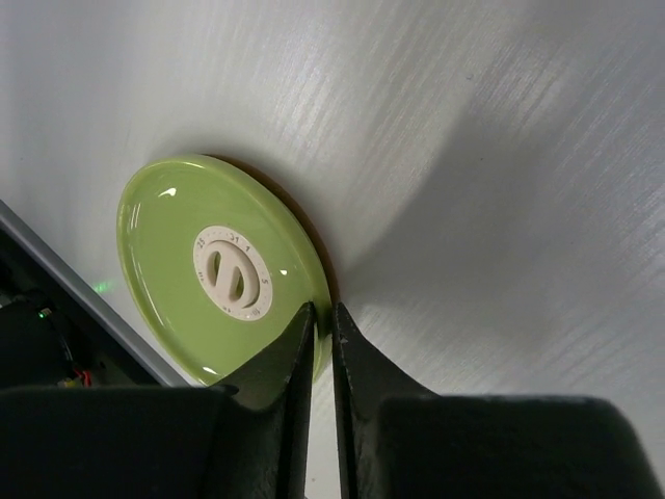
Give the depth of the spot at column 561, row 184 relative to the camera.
I'd estimate 10.3 centimetres.
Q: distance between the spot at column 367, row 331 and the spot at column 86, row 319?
Close to 21.1 centimetres.
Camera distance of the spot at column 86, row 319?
Estimated at 26.8 centimetres.
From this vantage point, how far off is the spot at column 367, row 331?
The depth is 15.3 centimetres.
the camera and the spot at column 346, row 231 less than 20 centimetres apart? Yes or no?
yes
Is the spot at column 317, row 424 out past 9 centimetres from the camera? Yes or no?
yes
